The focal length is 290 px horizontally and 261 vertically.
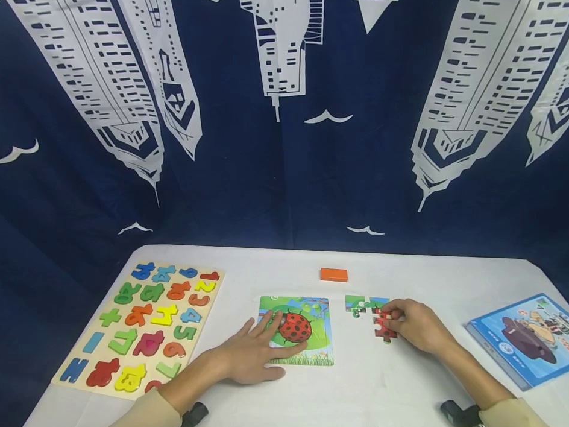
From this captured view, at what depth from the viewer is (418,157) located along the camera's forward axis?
51.5 cm

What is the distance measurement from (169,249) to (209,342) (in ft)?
0.985

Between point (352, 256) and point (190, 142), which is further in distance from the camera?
point (352, 256)

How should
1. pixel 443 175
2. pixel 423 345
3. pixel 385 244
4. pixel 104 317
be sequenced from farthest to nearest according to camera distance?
pixel 385 244 → pixel 104 317 → pixel 443 175 → pixel 423 345

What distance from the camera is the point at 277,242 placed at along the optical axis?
726 mm

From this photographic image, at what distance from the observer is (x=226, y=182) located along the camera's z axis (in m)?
0.583

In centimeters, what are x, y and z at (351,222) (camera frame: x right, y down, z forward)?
(15.2, 2.2, 65.5)

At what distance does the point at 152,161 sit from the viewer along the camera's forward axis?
56.7 centimetres

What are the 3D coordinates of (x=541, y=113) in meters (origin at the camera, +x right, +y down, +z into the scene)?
(0.359, -0.156, 0.407)

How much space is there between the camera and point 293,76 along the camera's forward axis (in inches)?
16.73

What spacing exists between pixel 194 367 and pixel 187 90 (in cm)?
45.5

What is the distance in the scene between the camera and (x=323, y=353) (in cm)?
53.5

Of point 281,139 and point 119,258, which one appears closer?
point 281,139

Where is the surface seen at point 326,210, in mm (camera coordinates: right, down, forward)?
(92, -8, 630)

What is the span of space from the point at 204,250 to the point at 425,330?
20.78 inches

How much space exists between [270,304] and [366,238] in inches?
11.31

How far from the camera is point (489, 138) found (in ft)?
1.497

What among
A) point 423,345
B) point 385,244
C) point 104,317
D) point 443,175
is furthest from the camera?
point 385,244

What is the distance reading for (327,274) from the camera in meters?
0.674

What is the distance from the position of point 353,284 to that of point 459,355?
0.831 feet

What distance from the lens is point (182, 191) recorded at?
608 mm

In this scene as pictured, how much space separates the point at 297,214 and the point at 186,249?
0.321 metres

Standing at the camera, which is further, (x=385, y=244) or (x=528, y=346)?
(x=385, y=244)
